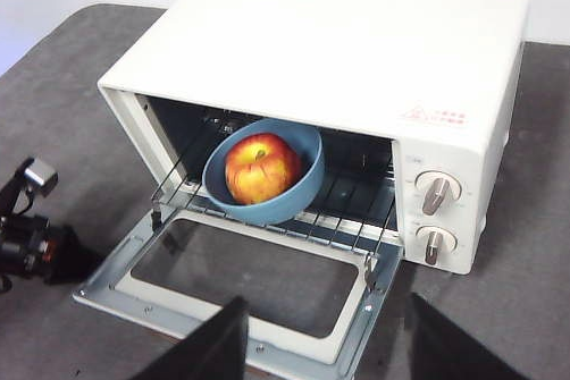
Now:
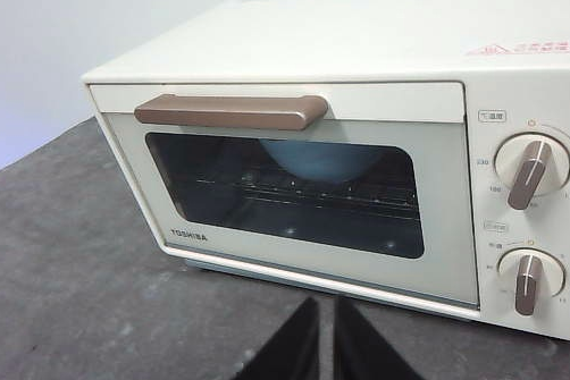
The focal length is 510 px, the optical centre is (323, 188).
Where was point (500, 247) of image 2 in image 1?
[418, 224]
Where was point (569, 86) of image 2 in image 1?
[460, 154]
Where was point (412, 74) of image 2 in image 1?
[364, 130]
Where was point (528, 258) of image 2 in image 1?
[434, 233]
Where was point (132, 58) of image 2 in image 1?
[138, 64]
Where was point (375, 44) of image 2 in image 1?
[338, 88]
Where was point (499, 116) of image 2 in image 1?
[418, 160]
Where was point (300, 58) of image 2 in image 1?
[283, 95]
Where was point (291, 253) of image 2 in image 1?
hidden
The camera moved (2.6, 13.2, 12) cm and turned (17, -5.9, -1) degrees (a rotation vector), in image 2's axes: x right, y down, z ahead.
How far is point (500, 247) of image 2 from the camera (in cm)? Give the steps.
Same point in image 1: (418, 224)
Lens distortion: small
Corrected for the turn = (418, 224) rotated by (-17, 5.9, 1) degrees = (481, 390)
Parallax in y = 390 - 247 = 143 px
Pixels from centre = 390 - 188 = 202 px
Depth = (focal length * move down - pixels from centre * move ahead) / parallax = (510 * 13.2 - 202 * 12) / 143 = (6732 - 2424) / 143 = 4308 / 143 = 30.1 cm
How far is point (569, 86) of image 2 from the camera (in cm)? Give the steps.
Same point in image 1: (460, 154)
Lens distortion: small
Corrected for the turn = (460, 154) rotated by (-17, 5.9, 1) degrees = (522, 312)
Parallax in y = 312 - 86 = 226 px
Pixels from centre = 312 - 188 = 124 px
Depth = (focal length * move down - pixels from centre * move ahead) / parallax = (510 * 13.2 - 124 * 12) / 226 = (6732 - 1488) / 226 = 5244 / 226 = 23.2 cm
